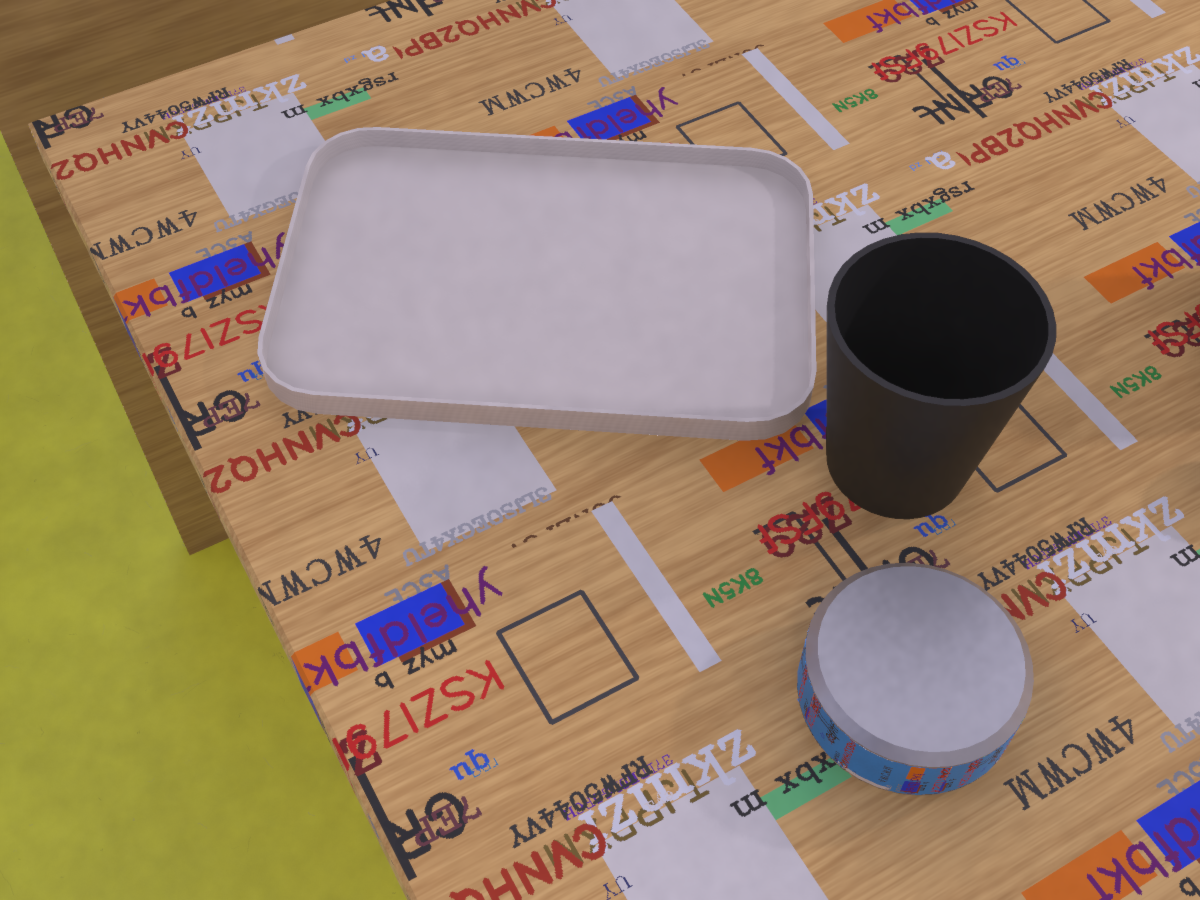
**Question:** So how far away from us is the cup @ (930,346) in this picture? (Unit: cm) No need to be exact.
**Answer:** 61

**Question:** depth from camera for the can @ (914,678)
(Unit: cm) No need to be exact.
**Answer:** 52

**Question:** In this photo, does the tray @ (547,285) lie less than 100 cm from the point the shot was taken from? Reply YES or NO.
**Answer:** YES

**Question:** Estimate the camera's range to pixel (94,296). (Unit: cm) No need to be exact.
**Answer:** 116

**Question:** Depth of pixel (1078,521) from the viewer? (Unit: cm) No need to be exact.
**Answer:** 60

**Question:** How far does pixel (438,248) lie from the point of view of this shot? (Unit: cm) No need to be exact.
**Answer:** 69

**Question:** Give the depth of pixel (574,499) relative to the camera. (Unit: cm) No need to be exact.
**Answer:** 61

